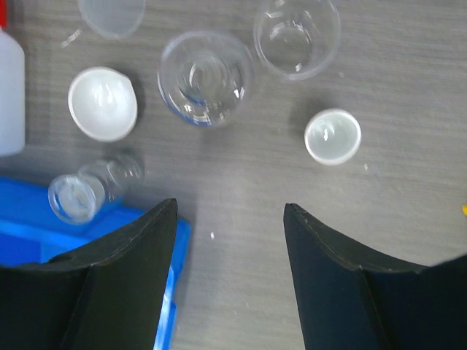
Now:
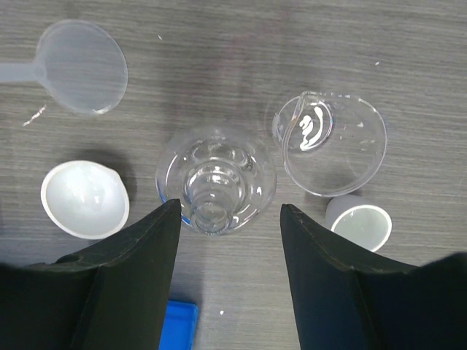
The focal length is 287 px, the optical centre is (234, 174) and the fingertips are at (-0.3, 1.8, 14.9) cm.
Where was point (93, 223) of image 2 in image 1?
[107, 126]
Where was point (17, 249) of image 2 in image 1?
[45, 159]
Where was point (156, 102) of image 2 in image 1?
[166, 29]
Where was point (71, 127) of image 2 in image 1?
[98, 49]
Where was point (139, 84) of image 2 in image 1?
[154, 14]
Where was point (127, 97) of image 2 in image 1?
[144, 24]
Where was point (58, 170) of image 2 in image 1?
[84, 77]
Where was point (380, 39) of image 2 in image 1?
out of view
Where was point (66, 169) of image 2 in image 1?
[90, 77]
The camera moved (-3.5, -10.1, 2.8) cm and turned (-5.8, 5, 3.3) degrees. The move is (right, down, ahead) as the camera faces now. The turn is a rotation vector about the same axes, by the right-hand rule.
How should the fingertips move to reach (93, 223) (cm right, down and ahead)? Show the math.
Match in image 1: (107, 126)
Lens distortion: small
Corrected for the turn = (107, 126) rotated by (5.8, -5, -3.3) degrees = (69, 101)
Disparity in y = 101 - 223 = -122 px
Pixels from centre = 101 - 174 = -73 px
Depth = (focal length * move down - pixels from centre * move ahead) / disparity = (287 * (-10.1) - (-73) * 2.8) / (-122) = (-2898.7 - (-204.4)) / (-122) = -2694.3 / (-122) = 22.1 cm
Right of the camera = (x - centre x) * depth / focal length = (93 - 234) * 22.1 / 287 = -10.9 cm
Down from the camera = (y - centre y) * depth / focal length = (223 - 174) * 22.1 / 287 = 3.8 cm
Offset = (right, down, depth) - fingertips = (-10.9, 3.8, 22.1) - (-0.3, 1.8, 14.9) = (-10.6, 2.0, 7.2) cm
Is that point where the fingertips would close? no
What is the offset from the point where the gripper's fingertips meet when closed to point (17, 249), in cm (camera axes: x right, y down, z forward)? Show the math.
Match in image 1: (45, 159)
Lens distortion: small
Corrected for the turn = (45, 159) rotated by (5.8, -5, -3.3) degrees = (3, 140)
Disparity in y = 140 - 249 = -109 px
Pixels from centre = 140 - 174 = -34 px
Depth = (focal length * move down - pixels from centre * move ahead) / disparity = (287 * (-10.1) - (-34) * 2.8) / (-109) = (-2898.7 - (-95.2)) / (-109) = -2803.5 / (-109) = 25.7 cm
Right of the camera ≈ -19.7 cm
Down from the camera ≈ 6.8 cm
Offset = (right, down, depth) - fingertips = (-19.7, 6.8, 25.7) - (-0.3, 1.8, 14.9) = (-19.4, 5.0, 10.8) cm
Is that point where the fingertips would close? no
